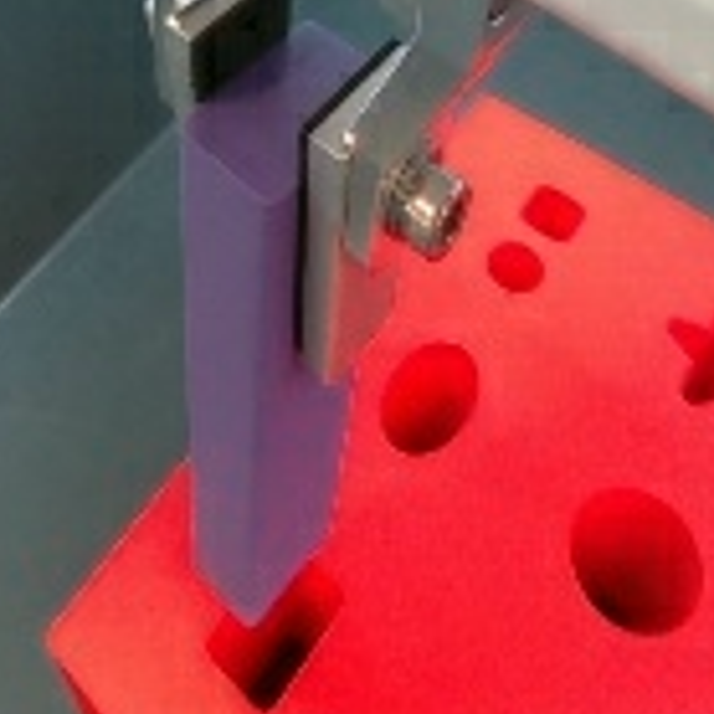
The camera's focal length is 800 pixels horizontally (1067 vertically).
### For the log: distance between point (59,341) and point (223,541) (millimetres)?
Roughly 179 millimetres in a straight line.

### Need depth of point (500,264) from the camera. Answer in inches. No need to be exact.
12 inches or so.

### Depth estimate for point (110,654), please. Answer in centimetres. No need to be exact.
21 centimetres from the camera.

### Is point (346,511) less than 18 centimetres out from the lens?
No.

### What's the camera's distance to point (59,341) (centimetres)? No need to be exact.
The depth is 33 centimetres.

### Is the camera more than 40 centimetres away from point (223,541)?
No.

